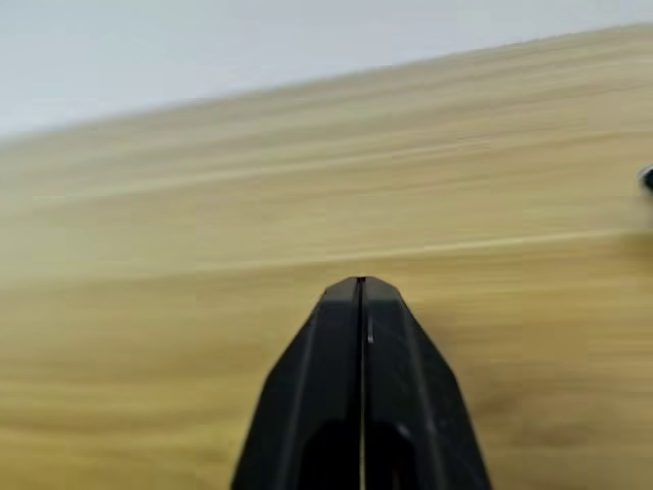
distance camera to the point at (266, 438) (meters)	0.056
